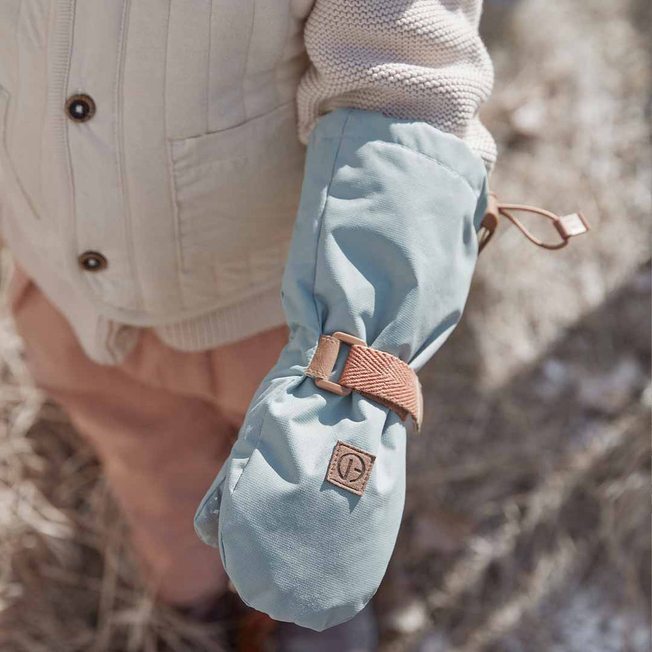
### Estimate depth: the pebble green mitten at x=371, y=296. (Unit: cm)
Somewhere near 49.4 centimeters.

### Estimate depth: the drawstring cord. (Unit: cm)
Somewhere near 54.5 centimeters.

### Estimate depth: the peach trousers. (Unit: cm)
Somewhere near 73.4 centimeters.

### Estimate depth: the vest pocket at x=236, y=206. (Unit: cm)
Somewhere near 57.7 centimeters.

